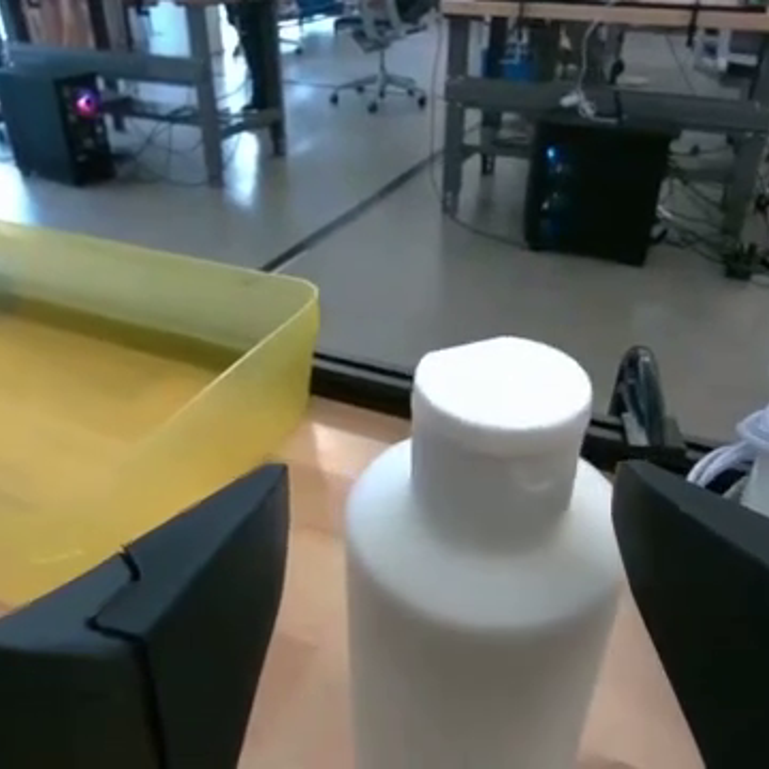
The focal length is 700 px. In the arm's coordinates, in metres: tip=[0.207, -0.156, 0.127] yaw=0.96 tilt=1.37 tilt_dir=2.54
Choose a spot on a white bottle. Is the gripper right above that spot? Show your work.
White bottle: at (496, 535)
Where the gripper would land: (469, 496)
Error right in the picture ≈ 0.003 m
Error up in the picture ≈ -0.006 m
Picture right, in the arm's axes = (cos(yaw), sin(yaw)) = (cos(0.96), sin(0.96)) = (0.574, 0.819)
Picture up, in the arm's axes = (-sin(yaw), cos(yaw)) = (-0.819, 0.574)
Move = error right × picture right + error up × picture up = 0.003 × (0.574, 0.819) + (-0.006) × (-0.819, 0.574) = (0.007, -0.001) m
Target = tip + move = (0.207, -0.156) + (0.007, -0.001) = (0.214, -0.157) m
Distance to move = √(0.007² + (-0.001)²) = 0.007 m
Lined up (within 0.02 m)? 0.007 < 0.02, so yes
